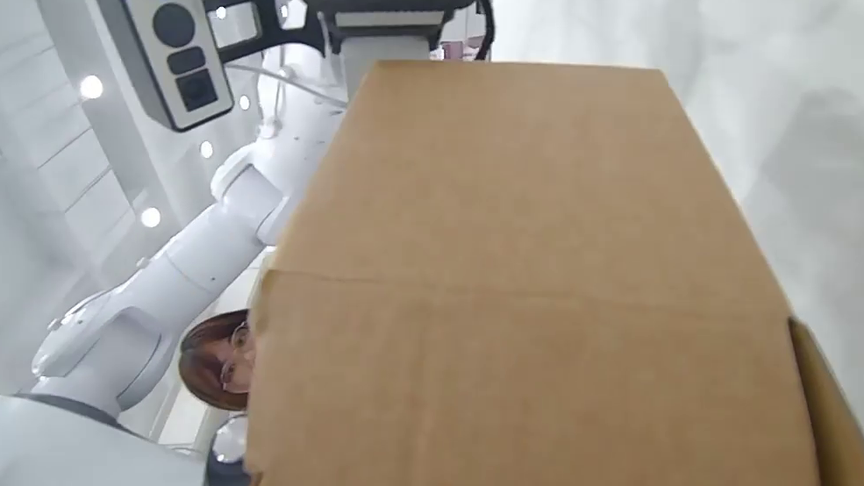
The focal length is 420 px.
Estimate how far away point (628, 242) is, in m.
0.066
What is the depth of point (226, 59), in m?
0.200
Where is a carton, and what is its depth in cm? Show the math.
Position in the image: (525, 346)
Edge pixels: (264, 274), (852, 420)
Span in the image = √((852 − 264)² + (420 − 274)²) = 606 px
True span ≈ 8.1 cm
Distance from the camera = focal length × true span ÷ span in the image = 420 × 8.1 ÷ 606 = 5.6 cm
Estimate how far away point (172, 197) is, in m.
5.328
